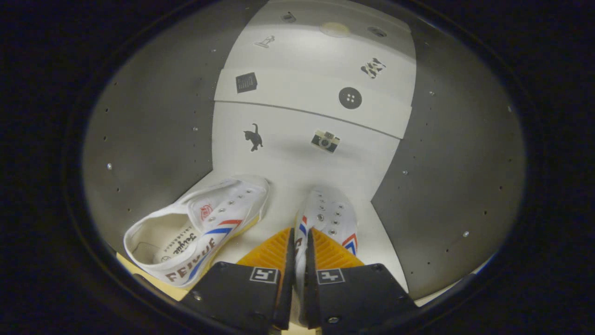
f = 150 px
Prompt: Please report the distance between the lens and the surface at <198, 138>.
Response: 0.210 metres

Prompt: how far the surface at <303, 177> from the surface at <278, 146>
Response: 0.079 metres

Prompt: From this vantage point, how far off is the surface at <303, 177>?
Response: 0.280 metres

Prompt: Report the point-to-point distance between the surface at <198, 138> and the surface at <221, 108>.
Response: 0.076 metres

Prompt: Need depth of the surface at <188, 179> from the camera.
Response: 0.204 metres

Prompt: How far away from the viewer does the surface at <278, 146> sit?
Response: 0.255 metres

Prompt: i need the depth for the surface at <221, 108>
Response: 0.222 metres

